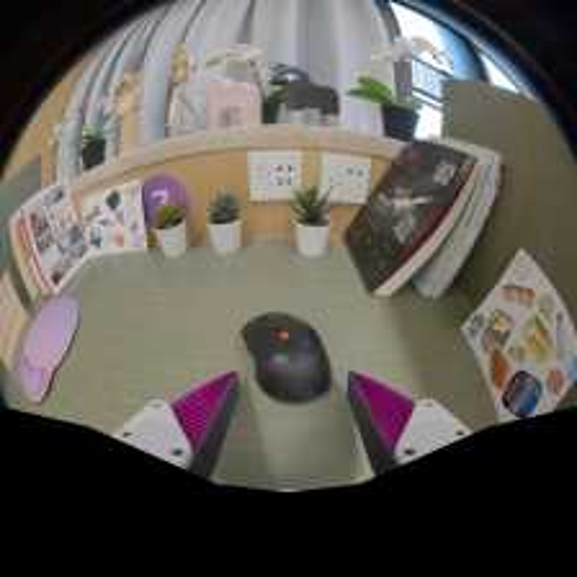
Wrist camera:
**Can you tell me which is farther away, the spot at (253, 117) or the spot at (173, 374)?
A) the spot at (173, 374)
B) the spot at (253, 117)**
B

**Can you tell me which is farther away, the spot at (261, 351) or the spot at (392, 449)?
A) the spot at (261, 351)
B) the spot at (392, 449)**
A

**Can you tell me which is farther away, the spot at (276, 279) or the spot at (369, 320)?
A) the spot at (276, 279)
B) the spot at (369, 320)**
A

